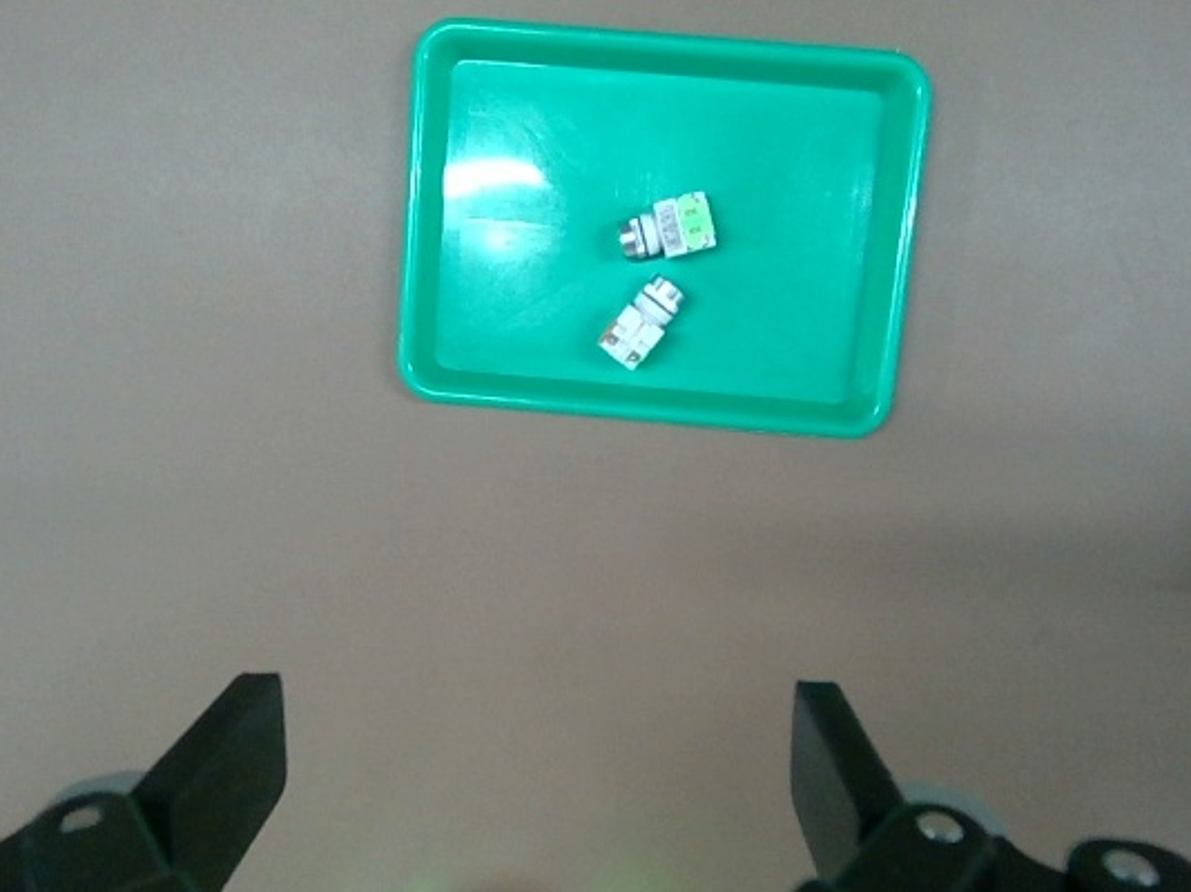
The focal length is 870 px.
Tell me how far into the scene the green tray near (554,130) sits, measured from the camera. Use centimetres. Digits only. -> 58.9
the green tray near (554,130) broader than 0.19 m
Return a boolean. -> true
